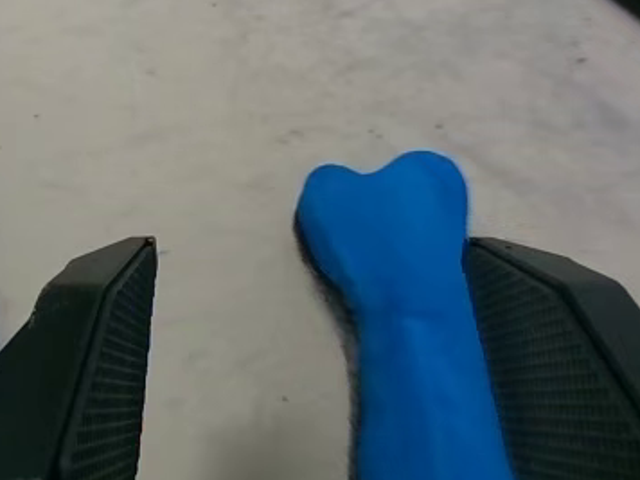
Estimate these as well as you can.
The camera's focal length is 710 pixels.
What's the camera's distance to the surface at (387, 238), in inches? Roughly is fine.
6 in
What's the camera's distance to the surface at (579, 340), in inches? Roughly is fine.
3 in
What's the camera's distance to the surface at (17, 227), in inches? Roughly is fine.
6 in
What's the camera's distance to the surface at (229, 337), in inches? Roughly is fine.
6 in
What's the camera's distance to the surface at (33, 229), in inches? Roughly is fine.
6 in
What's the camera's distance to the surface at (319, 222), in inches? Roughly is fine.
6 in
